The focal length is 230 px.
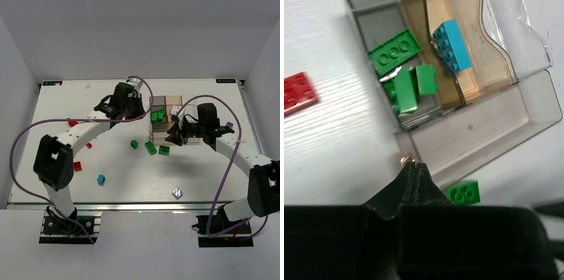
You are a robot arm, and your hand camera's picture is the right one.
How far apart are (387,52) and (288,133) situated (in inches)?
5.89

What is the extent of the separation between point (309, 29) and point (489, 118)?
26.8 cm

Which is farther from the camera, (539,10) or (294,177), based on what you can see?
(539,10)

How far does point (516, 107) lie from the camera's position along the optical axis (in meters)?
0.373

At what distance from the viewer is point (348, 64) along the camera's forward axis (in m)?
0.280

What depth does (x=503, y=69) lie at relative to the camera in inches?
11.44

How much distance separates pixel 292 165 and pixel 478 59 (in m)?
0.276

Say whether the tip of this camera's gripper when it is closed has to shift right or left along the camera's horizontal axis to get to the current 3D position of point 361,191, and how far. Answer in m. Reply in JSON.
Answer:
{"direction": "left", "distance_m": 0.073}

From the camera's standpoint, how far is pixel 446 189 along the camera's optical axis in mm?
315

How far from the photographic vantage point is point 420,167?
13.2 cm

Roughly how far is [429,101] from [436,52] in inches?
2.60

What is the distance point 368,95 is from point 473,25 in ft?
0.548

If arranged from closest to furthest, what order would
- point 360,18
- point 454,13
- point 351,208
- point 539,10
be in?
point 351,208 < point 360,18 < point 454,13 < point 539,10

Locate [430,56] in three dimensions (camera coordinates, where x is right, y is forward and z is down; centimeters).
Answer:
(0.8, 28.2, -10.3)

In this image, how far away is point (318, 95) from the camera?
268 mm

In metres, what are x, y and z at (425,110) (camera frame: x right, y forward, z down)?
(0.001, 0.309, -0.040)

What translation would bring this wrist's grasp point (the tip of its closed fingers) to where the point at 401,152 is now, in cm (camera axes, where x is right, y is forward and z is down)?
(-2.5, 15.3, -0.2)

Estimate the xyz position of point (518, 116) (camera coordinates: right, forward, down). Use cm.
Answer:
(15.5, 37.4, -3.8)

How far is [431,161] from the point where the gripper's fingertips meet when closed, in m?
0.170

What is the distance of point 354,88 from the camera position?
28.3 centimetres

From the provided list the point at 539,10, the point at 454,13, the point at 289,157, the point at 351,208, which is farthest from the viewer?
the point at 539,10

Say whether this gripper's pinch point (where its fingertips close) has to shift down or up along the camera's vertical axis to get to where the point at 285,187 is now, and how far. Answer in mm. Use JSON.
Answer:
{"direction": "down", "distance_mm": 35}

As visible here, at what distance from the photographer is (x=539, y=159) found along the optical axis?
1.277 feet

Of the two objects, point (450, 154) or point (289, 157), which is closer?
point (289, 157)

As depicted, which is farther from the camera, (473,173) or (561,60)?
(561,60)

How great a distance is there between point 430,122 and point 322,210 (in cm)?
28.8

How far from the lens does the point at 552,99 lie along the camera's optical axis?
15.73 inches
